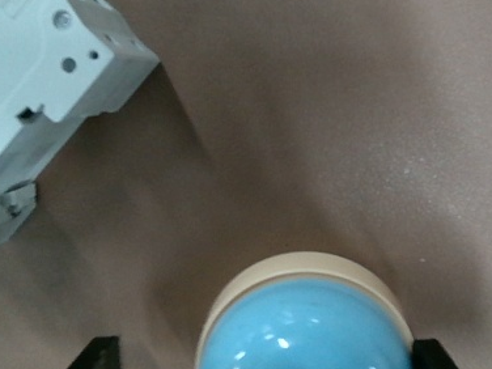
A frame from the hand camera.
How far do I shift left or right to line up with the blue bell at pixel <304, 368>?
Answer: right by 0.4 in
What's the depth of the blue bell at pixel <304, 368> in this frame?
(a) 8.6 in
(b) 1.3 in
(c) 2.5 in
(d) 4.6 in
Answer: d
